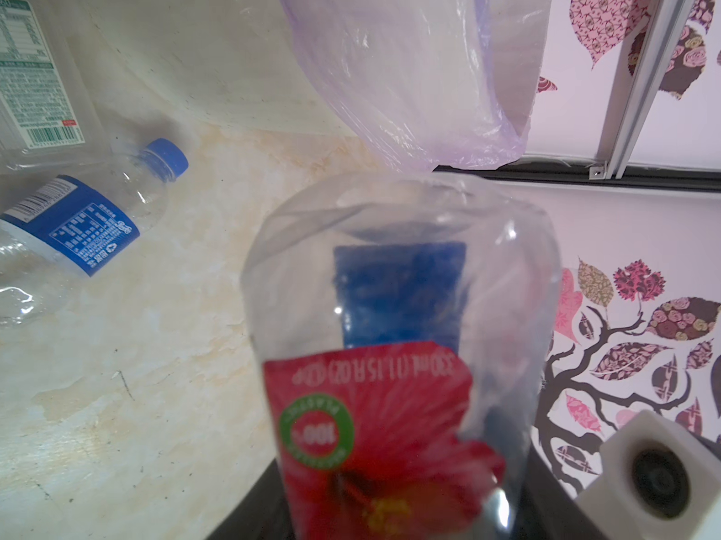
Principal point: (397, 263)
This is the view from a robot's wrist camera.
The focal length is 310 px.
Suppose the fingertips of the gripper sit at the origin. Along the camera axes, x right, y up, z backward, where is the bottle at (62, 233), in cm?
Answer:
[-21.8, 6.3, -10.1]
